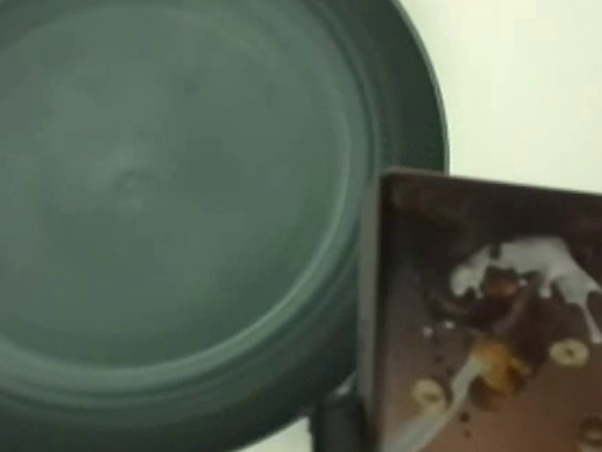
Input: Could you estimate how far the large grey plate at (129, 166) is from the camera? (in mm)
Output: Close to 427 mm.
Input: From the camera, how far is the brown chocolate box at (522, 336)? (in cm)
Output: Maybe 15 cm.
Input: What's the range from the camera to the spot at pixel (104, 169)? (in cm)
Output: It's about 42 cm away.
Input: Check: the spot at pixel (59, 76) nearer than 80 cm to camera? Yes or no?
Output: yes
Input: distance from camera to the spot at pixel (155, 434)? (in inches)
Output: The camera is 18 in from the spot at pixel (155, 434).
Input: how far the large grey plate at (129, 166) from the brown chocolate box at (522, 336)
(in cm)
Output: Roughly 30 cm.
